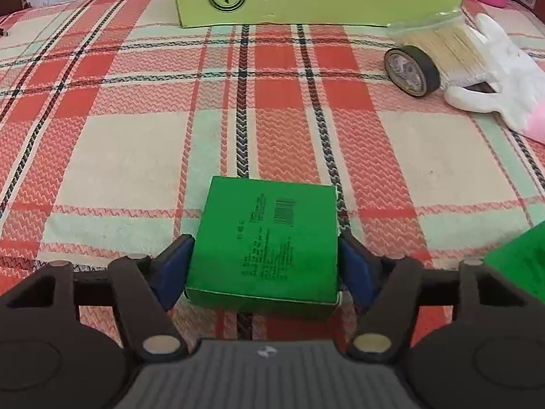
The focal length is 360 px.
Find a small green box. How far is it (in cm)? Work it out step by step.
Position in the image: (267, 239)
Edges: (196, 241), (337, 253)
Size in the image = sqrt((337 - 196)^2 + (253 - 241)^2) = 142 px
True size ≈ 5.6 cm
Depth = focal length * true size / size in the image = 360 * 5.6 / 142 = 14.2 cm
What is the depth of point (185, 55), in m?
0.285
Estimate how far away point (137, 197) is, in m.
0.187
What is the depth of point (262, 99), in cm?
24.3
